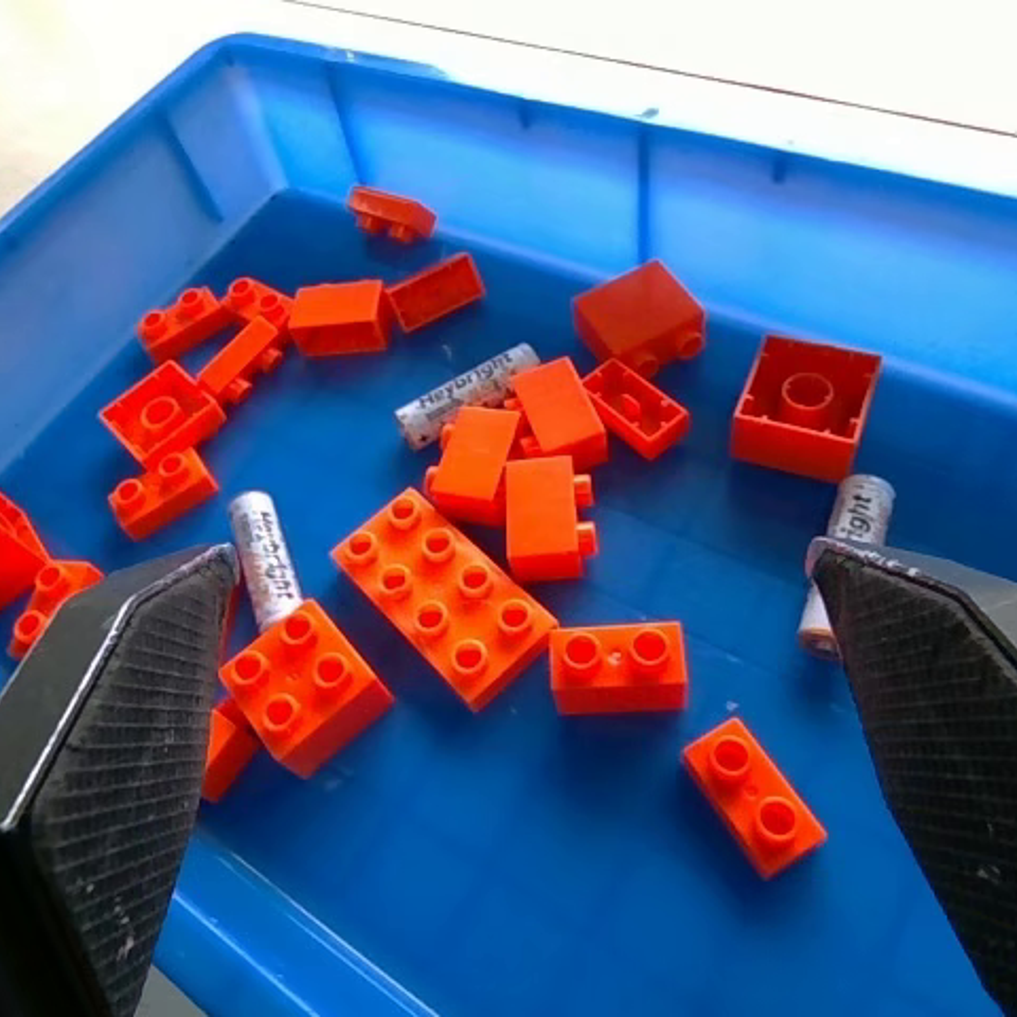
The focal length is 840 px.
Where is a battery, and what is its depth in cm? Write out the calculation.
Pixel: (484, 386)
Opposite edges: (401, 433), (537, 359)
Apparent size = sqrt((537 - 401)**2 + (433 - 359)**2) = 155 px
Real size ~ 4.5 cm
Distance from the camera = focal length * real size / apparent size = 840 * 4.5 / 155 = 24.4 cm
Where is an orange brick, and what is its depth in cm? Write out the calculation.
Pixel: (422, 573)
Opposite edges: (403, 633), (483, 553)
Apparent size = sqrt((483 - 403)**2 + (633 - 553)**2) = 113 px
Real size ~ 2.8 cm
Distance from the camera = focal length * real size / apparent size = 840 * 2.8 / 113 = 20.8 cm
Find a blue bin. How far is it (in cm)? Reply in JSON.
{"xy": [507, 859], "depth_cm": 18.3}
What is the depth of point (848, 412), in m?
0.21
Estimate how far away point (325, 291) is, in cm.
27.8
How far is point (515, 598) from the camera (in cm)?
20.2
